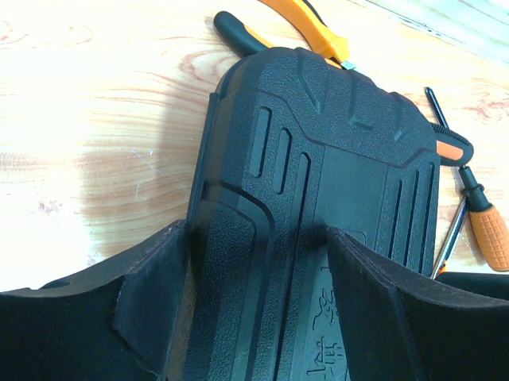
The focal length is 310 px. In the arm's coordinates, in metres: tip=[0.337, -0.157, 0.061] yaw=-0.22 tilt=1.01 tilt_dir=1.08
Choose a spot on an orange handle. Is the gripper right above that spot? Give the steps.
Orange handle: at (488, 224)
Where the gripper would land: (257, 231)
Error right in the image ≈ 0.245 m
Error up in the image ≈ 0.006 m
Image right, in the arm's axes = (cos(yaw), sin(yaw)) = (cos(-0.22), sin(-0.22)) = (0.976, -0.218)
Image up, in the arm's axes = (-sin(yaw), cos(yaw)) = (0.218, 0.976)
Move = error right · image right + error up · image up = 0.245 · (0.976, -0.218) + 0.006 · (0.218, 0.976) = (0.240, -0.048) m
New position = tip + move = (0.337, -0.157) + (0.240, -0.048) = (0.577, -0.205) m
Length of the move = √(0.240² + (-0.048)²) = 0.245 m
Lined up (within 0.02 m)? 0.245 ≥ 0.02, so no
